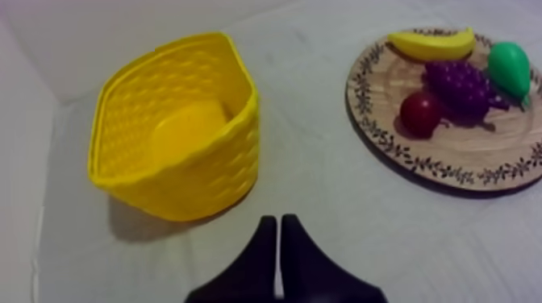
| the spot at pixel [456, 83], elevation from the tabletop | 0.050 metres |
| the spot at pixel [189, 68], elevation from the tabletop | 0.063 metres |
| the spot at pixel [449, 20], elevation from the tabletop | 0.000 metres |
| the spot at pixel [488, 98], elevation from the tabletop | 0.045 metres |
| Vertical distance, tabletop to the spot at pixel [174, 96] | 0.031 metres |
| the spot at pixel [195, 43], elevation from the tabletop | 0.099 metres |
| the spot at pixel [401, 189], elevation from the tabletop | 0.000 metres |
